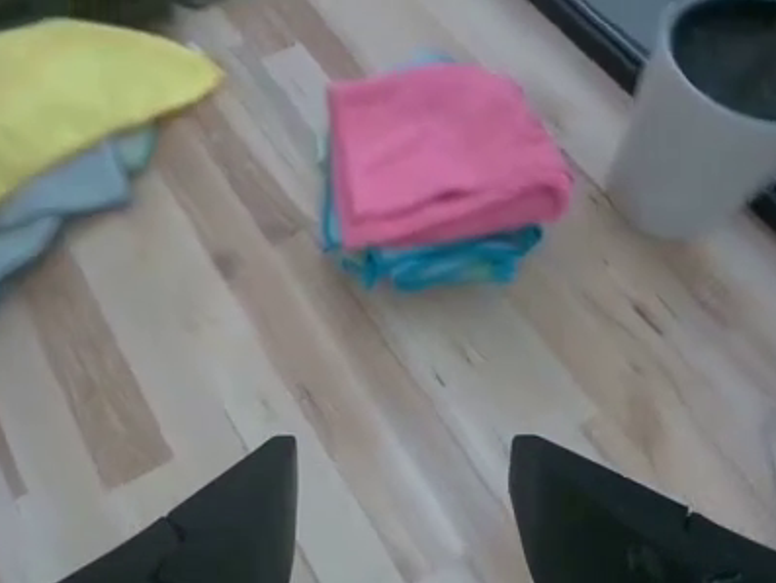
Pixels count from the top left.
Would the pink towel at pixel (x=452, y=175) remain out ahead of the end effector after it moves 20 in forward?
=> no
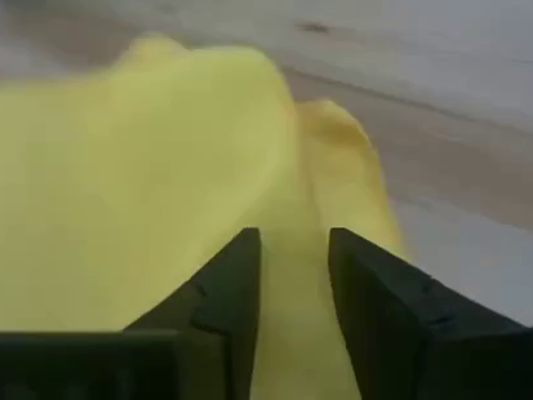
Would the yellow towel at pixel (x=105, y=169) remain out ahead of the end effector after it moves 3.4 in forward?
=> no
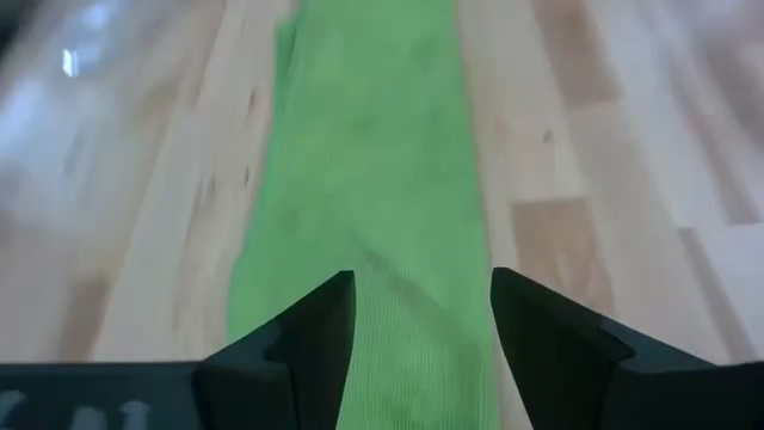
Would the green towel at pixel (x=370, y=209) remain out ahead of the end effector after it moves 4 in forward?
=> yes
